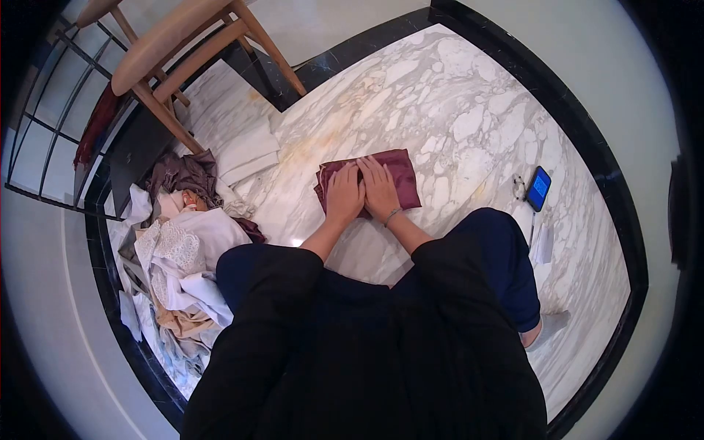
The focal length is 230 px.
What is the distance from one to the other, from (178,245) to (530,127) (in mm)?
1170

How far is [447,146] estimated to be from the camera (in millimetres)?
614

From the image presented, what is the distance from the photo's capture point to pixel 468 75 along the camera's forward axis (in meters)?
0.648

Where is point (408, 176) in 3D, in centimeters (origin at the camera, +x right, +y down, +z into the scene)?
(16.9, -9.9, 57.0)

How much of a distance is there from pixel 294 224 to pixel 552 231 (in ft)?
2.761

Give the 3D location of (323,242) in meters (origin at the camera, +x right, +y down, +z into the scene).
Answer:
(-0.041, 0.058, 0.451)

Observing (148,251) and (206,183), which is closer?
(148,251)

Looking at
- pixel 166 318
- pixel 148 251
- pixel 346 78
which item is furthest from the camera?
pixel 346 78

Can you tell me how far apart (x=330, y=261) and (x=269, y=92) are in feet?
3.112

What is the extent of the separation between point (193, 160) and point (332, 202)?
48.4 centimetres

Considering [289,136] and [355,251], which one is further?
[289,136]

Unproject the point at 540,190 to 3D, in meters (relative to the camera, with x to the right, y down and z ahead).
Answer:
(0.660, -0.080, 0.534)

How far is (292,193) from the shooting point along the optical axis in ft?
2.065

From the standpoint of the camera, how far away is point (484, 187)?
581mm

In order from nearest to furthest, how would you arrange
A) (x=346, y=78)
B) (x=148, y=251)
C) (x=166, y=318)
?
(x=148, y=251) < (x=166, y=318) < (x=346, y=78)

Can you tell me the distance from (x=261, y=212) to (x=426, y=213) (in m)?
0.465

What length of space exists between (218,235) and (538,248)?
94.6 cm

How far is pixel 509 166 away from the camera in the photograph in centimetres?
58.0

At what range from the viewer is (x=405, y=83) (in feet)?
2.170

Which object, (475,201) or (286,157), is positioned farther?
(286,157)

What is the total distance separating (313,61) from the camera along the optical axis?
71.4 cm

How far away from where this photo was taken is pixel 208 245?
18.81 inches

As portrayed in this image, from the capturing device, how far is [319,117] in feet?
2.188
